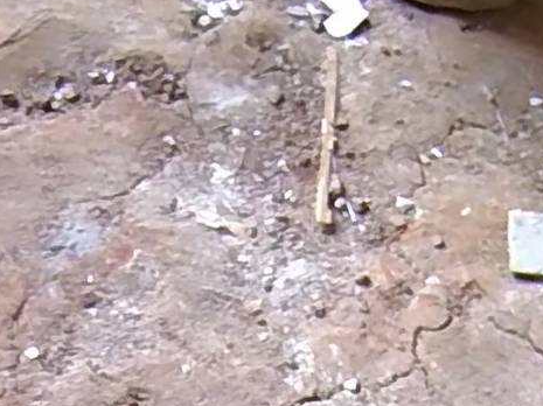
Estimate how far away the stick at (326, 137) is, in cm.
69.6
